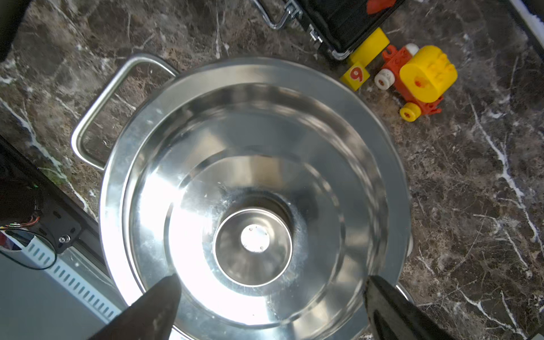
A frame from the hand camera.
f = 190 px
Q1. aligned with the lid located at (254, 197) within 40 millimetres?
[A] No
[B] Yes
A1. [B]

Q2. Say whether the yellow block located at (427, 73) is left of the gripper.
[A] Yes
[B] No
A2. [B]

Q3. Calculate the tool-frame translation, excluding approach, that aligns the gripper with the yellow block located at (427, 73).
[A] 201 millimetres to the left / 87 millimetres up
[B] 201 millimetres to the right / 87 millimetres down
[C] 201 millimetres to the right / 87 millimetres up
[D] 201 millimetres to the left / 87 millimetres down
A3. [C]

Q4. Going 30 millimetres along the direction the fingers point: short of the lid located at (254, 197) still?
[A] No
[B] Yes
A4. [B]

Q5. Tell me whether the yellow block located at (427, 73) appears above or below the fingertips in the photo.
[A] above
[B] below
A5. [A]

